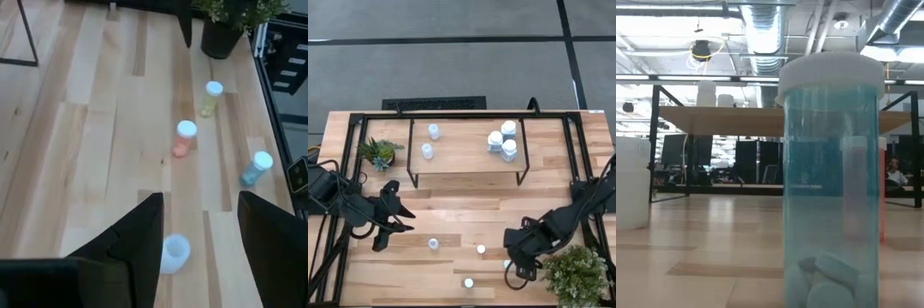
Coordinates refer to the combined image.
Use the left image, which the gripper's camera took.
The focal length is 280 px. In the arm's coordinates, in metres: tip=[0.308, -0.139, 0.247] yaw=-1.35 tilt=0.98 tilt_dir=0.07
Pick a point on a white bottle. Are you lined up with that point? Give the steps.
White bottle: pixel (173, 251)
Spot straight below the gripper: (138, 299)
Gap right in the picture ≈ 0.028 m
Gap up in the picture ≈ 0.038 m
Picture right, in the arm's axes = (cos(yaw), sin(yaw)) = (cos(-1.35), sin(-1.35)) = (0.219, -0.976)
Picture up, in the arm's axes = (-sin(yaw), cos(yaw)) = (0.976, 0.219)
Move = gap right · picture right + gap up · picture up = 0.028 · (0.219, -0.976) + 0.038 · (0.976, 0.219) = (0.043, -0.019) m
New position = tip + move = (0.308, -0.139) + (0.043, -0.019) = (0.351, -0.158) m
Length of the move = √(0.043² + (-0.019)²) = 0.047 m
Lined up (within 0.02 m)? 0.047 ≥ 0.02, so no
